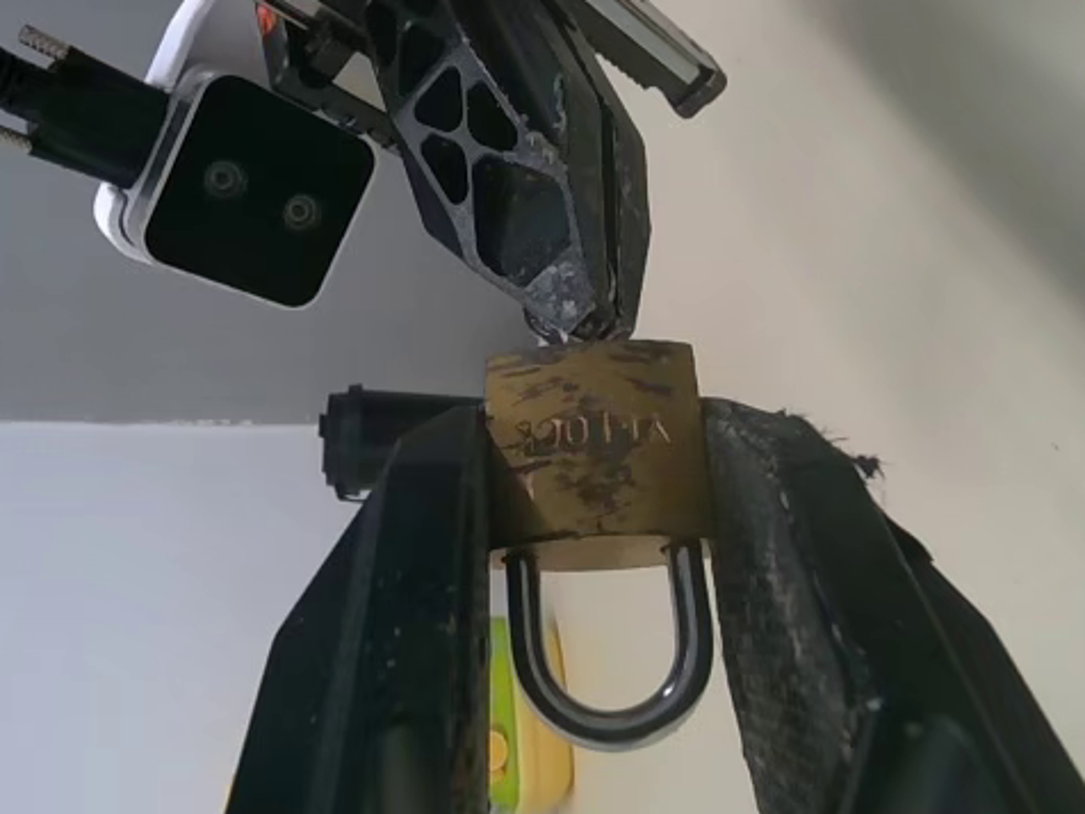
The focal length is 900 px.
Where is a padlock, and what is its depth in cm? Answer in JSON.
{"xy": [596, 425], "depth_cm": 9.4}
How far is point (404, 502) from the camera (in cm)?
7.9
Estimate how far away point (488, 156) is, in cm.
11.3
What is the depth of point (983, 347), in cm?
21.0
